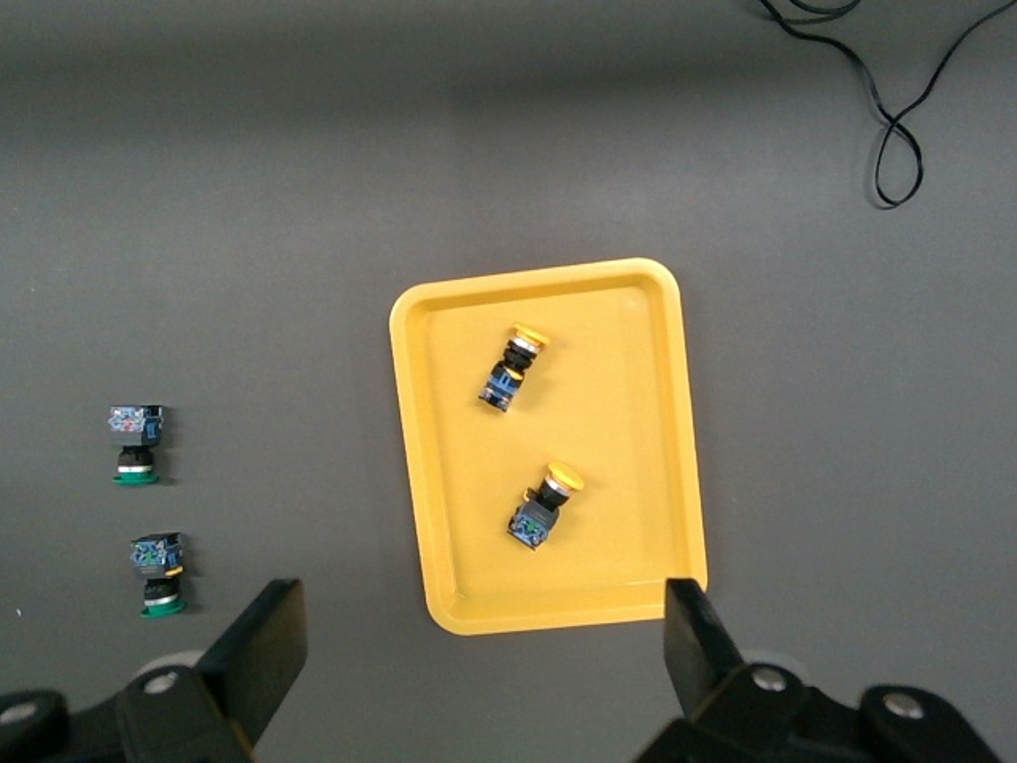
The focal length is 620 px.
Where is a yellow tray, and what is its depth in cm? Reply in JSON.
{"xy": [601, 406], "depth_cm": 59.0}
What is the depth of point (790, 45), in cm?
55.5
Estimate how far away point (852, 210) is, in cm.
56.2
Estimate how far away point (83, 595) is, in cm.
64.3
